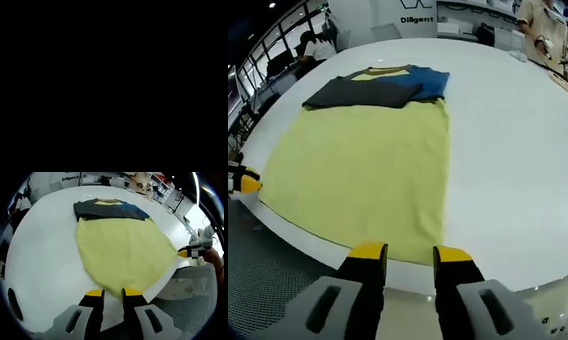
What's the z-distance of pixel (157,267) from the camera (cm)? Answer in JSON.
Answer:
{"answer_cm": 17.6}
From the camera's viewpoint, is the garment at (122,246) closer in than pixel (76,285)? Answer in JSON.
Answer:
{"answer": false}
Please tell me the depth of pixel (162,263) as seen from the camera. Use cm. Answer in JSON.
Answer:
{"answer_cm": 18.9}
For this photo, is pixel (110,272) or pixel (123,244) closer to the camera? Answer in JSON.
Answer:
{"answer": "pixel (110,272)"}
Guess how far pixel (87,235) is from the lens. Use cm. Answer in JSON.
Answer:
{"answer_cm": 16.9}
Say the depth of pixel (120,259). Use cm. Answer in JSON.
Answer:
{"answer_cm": 15.9}
